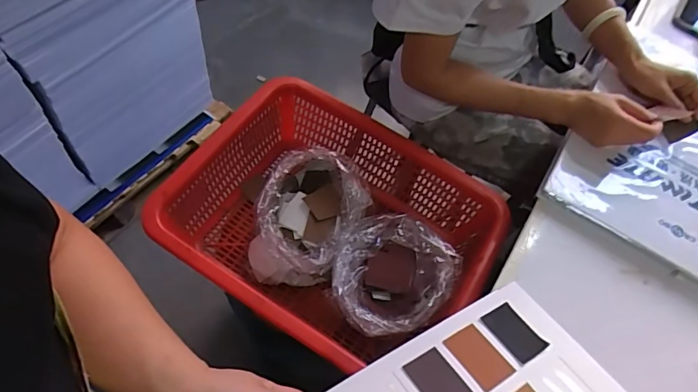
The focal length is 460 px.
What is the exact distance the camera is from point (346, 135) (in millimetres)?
809

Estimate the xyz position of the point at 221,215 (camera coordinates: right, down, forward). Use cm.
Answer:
(-22.3, 3.3, 79.0)

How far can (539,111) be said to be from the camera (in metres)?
0.688

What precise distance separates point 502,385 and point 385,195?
0.425m

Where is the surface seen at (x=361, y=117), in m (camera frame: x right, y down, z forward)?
(0.021, -0.132, 0.769)

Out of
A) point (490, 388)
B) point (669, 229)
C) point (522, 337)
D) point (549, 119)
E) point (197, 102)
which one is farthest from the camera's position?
point (197, 102)

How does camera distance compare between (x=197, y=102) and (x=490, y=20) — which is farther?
(x=197, y=102)

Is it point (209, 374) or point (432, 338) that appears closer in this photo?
point (209, 374)

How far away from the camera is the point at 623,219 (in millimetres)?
630

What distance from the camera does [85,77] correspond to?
1.037 metres

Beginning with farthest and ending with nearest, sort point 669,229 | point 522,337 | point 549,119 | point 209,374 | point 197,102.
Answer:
point 197,102 → point 549,119 → point 669,229 → point 522,337 → point 209,374

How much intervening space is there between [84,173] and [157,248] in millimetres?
283

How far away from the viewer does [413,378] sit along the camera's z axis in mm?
474

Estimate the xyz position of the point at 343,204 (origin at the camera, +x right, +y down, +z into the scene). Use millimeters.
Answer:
(-9, 13, 736)

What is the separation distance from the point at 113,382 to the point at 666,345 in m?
0.644

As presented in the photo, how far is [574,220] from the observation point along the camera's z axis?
0.631 metres

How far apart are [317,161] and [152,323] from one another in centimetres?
40.6

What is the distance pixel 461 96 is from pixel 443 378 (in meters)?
0.422

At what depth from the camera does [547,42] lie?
0.776 m

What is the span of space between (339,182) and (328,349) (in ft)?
0.913

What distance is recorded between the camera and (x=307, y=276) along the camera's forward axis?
0.731 meters

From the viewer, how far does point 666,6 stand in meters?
0.862

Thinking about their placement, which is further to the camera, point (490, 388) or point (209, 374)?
point (490, 388)
